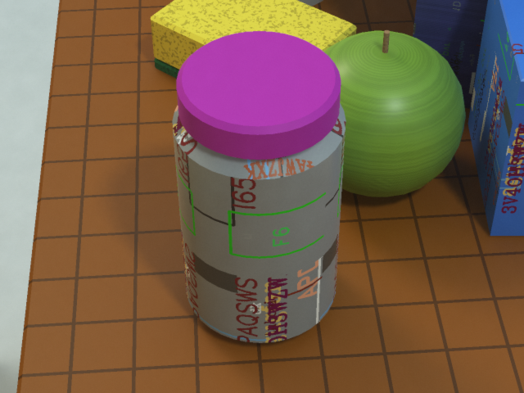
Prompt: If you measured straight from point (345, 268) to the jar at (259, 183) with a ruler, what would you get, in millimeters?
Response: ~109 mm

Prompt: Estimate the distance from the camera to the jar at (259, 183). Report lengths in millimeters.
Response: ~376 mm

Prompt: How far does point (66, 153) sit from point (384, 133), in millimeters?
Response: ~161 mm

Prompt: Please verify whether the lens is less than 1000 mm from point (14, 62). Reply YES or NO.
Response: NO

